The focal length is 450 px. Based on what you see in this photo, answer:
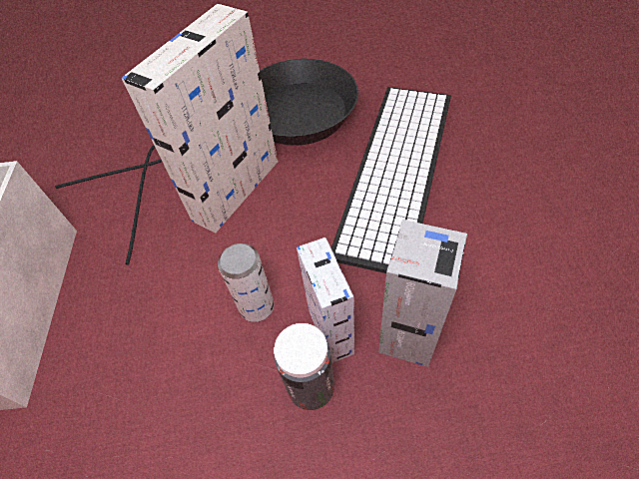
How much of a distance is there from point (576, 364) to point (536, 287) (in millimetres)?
118

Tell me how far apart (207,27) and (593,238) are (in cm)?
65.0

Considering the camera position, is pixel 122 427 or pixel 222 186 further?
pixel 222 186

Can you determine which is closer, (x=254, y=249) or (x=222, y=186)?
(x=254, y=249)

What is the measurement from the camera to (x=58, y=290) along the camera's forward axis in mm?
718

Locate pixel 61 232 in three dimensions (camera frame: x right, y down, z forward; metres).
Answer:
(-0.423, -0.012, 0.743)

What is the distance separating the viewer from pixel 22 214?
65.1 centimetres

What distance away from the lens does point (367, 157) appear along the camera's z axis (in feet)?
2.693

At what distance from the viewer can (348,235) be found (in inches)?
28.63

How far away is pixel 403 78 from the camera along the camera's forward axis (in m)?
0.973

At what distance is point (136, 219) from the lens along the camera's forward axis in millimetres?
790

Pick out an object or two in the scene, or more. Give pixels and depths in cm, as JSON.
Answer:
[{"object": "can", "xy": [247, 281], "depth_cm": 57.0}, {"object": "box", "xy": [327, 297], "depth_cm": 49.0}, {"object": "pan", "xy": [307, 99], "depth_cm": 94.8}, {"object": "jar", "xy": [305, 365], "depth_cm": 48.0}]

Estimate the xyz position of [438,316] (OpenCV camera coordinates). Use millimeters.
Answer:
(128, 83, 489)

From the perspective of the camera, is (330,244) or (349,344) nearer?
(349,344)

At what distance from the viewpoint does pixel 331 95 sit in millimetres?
950

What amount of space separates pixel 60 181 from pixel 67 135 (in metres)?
0.133

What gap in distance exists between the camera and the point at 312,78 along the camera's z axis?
97.4cm

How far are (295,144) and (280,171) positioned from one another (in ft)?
0.225
